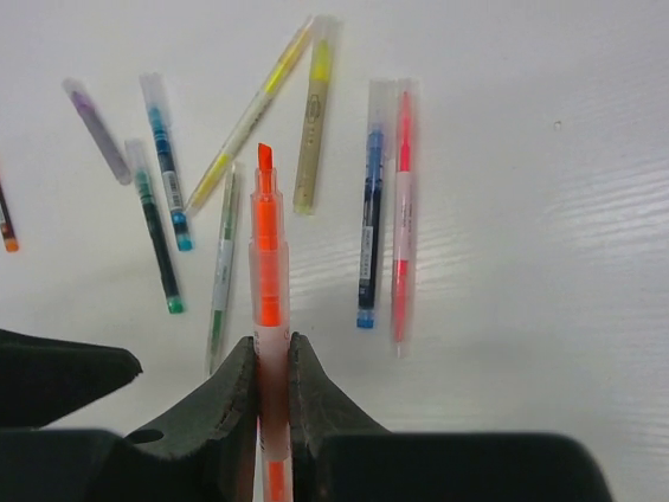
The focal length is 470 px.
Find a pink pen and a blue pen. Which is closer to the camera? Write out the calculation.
Pink pen: at (404, 156), depth ≈ 25.6 cm
Blue pen: at (152, 85), depth ≈ 35.7 cm
Compare the depths: 25.6 < 35.7
Answer: pink pen
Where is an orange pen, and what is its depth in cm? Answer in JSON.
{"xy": [268, 249], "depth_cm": 12.1}
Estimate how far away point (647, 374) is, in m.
0.205
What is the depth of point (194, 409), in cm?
9.0
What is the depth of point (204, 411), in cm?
8.8
